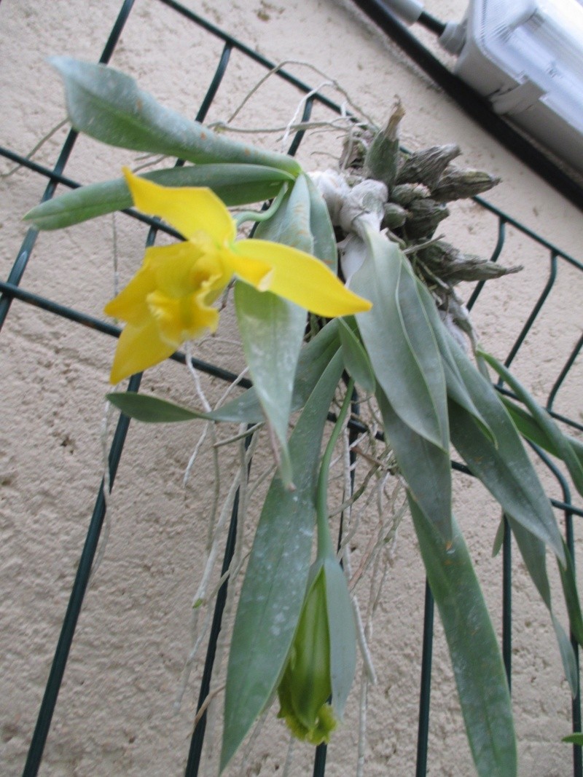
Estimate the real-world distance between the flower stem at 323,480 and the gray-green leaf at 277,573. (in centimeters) ~4.8 centimeters
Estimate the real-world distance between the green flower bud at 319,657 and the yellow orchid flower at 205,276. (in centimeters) ~15.4 centimeters
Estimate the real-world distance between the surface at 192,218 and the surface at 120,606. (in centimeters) ~24.7 centimeters
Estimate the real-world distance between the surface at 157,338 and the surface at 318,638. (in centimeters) ~13.4 centimeters
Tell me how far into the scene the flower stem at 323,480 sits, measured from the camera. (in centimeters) ~35.1 centimeters
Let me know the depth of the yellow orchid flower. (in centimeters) ~30.3 centimeters
